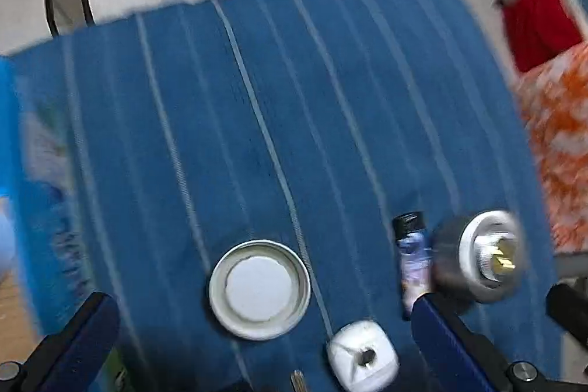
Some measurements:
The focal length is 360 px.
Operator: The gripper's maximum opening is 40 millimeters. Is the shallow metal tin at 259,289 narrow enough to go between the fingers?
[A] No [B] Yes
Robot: A
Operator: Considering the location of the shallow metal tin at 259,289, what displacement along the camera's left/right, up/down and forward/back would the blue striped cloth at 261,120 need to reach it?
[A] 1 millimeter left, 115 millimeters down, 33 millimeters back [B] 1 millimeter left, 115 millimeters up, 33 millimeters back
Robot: A
